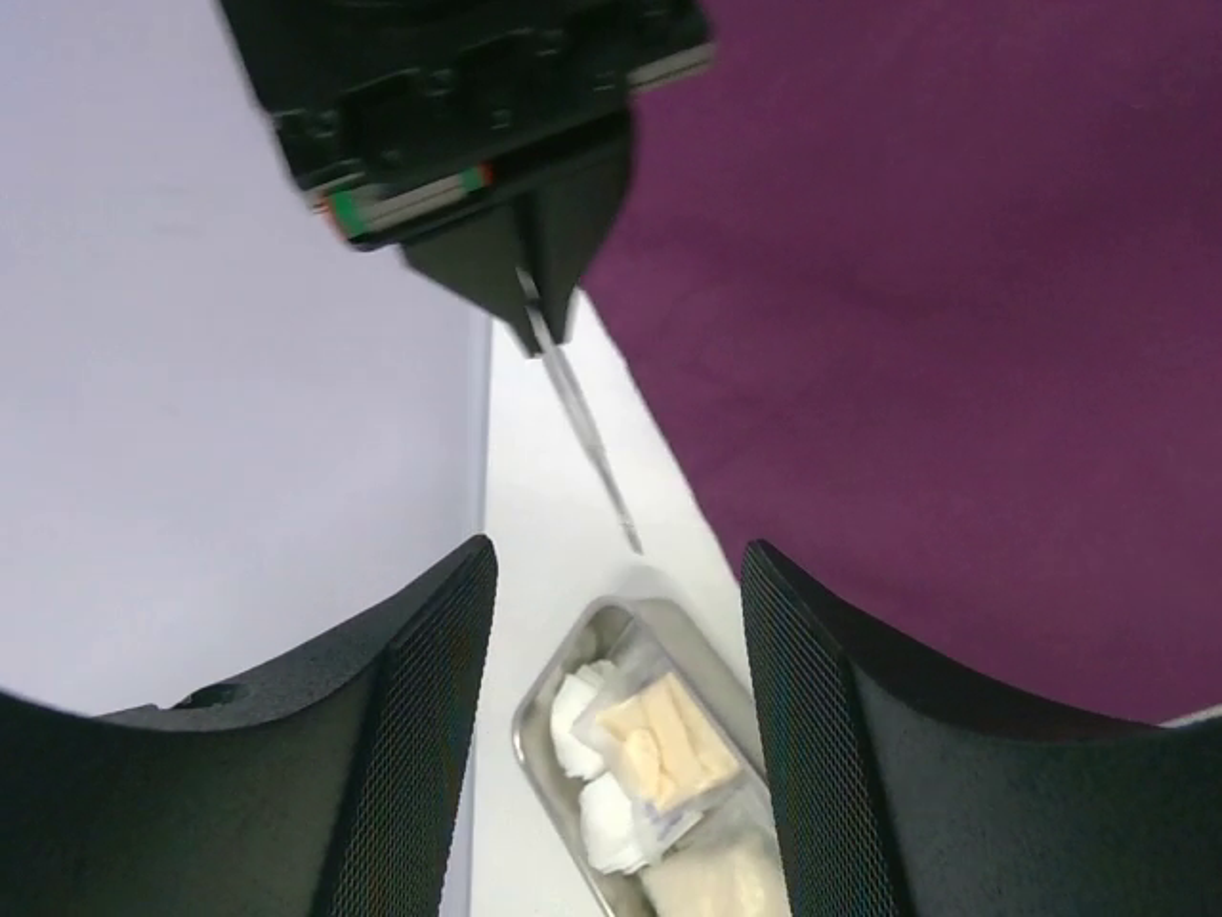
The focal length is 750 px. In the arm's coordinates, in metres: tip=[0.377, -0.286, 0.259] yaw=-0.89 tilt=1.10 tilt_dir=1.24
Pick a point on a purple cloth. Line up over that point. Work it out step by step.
Purple cloth: at (905, 285)
Spot straight below the gripper: (1026, 512)
Gap right in the picture ≈ -0.051 m
Gap up in the picture ≈ 0.103 m
Picture right, in the arm's axes = (cos(yaw), sin(yaw)) = (cos(-0.89), sin(-0.89)) = (0.629, -0.777)
Picture up, in the arm's axes = (-sin(yaw), cos(yaw)) = (0.777, 0.629)
Move = gap right × picture right + gap up × picture up = -0.051 × (0.629, -0.777) + 0.103 × (0.777, 0.629) = (0.048, 0.104) m
New position = tip + move = (0.377, -0.286) + (0.048, 0.104) = (0.425, -0.182) m
Distance to move = √(0.048² + 0.104²) = 0.115 m
Lined up before moving (within 0.02 m)? 0.115 ≥ 0.02, so no
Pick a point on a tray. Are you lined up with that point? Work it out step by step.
Tray: at (613, 621)
Spot straight below the gripper: (1026, 512)
Gap right in the picture ≈ -0.228 m
Gap up in the picture ≈ -0.079 m
Picture right, in the arm's axes = (cos(yaw), sin(yaw)) = (cos(-0.89), sin(-0.89)) = (0.629, -0.777)
Picture up, in the arm's axes = (-sin(yaw), cos(yaw)) = (0.777, 0.629)
Move = gap right × picture right + gap up × picture up = -0.228 × (0.629, -0.777) + (-0.079) × (0.777, 0.629) = (-0.205, 0.127) m
New position = tip + move = (0.377, -0.286) + (-0.205, 0.127) = (0.172, -0.159) m
Distance to move = √((-0.205)² + 0.127²) = 0.241 m
Lined up (within 0.02 m)? 0.241 ≥ 0.02, so no
